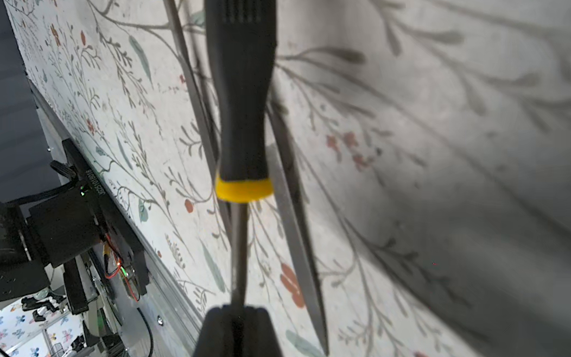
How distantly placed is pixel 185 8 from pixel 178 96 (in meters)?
0.040

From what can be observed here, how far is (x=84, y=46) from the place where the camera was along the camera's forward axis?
0.743 ft

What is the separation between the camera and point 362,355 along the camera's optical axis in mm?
129

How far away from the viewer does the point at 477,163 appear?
73 millimetres

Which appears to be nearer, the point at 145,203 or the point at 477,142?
the point at 477,142

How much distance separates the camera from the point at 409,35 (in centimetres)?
6.9

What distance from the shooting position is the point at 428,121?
76 millimetres

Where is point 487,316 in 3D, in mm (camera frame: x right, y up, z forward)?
(42, -26, 88)

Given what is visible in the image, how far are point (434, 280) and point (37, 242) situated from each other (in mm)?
366

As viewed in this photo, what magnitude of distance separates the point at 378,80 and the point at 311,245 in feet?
0.202

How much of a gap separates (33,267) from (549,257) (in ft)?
1.259

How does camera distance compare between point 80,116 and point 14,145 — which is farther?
point 14,145

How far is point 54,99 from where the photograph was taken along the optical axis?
1.264 ft

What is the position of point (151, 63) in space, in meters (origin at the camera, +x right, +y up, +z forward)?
(-0.064, 0.050, 0.160)

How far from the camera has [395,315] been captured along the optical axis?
0.358 feet

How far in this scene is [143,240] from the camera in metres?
0.306
